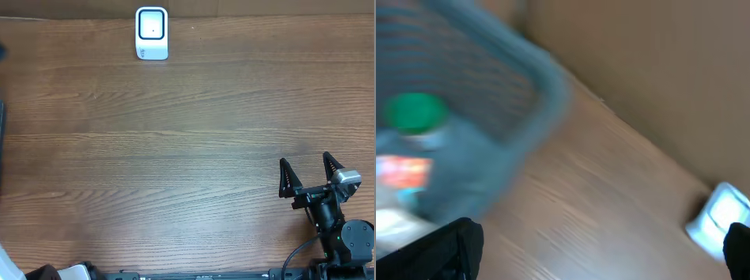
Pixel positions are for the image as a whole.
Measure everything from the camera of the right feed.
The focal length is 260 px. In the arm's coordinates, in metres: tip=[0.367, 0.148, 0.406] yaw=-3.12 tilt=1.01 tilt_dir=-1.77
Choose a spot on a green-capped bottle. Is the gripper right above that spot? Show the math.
Green-capped bottle: pixel (418, 118)
Where the gripper would land: (518, 274)
Offset right in the image ≈ -0.192 m
Offset up in the image ≈ 0.205 m
Image right, in the arm's axes = (cos(yaw), sin(yaw)) = (cos(-3.12), sin(-3.12)) = (-1.000, -0.022)
Image up, in the arm's axes = (-sin(yaw), cos(yaw)) = (0.022, -1.000)
Move = offset right × image right + offset up × image up = -0.192 × (-1.000, -0.022) + 0.205 × (0.022, -1.000) = (0.197, -0.201) m
Target = tip + move = (0.367, 0.148) + (0.197, -0.201) = (0.564, -0.053) m
Length of the move = √(0.197² + (-0.201)²) = 0.281 m
Lined up (within 0.02 m)? 0.281 ≥ 0.02, so no
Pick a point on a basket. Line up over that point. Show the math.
Basket: pixel (533, 87)
Where the gripper would land: (518, 274)
Offset right in the image ≈ -0.032 m (measured in the arm's xy plane; from this camera angle, the point appears right of the landing spot)
Offset up in the image ≈ 0.192 m
Image right, in the arm's axes = (cos(yaw), sin(yaw)) = (cos(-3.12), sin(-3.12)) = (-1.000, -0.022)
Image up, in the arm's axes = (-sin(yaw), cos(yaw)) = (0.022, -1.000)
Move = offset right × image right + offset up × image up = -0.032 × (-1.000, -0.022) + 0.192 × (0.022, -1.000) = (0.036, -0.191) m
Target = tip + move = (0.367, 0.148) + (0.036, -0.191) = (0.403, -0.043) m
Length of the move = √(0.036² + (-0.191)²) = 0.194 m
Lined up already (within 0.02 m)? 0.194 ≥ 0.02, so no
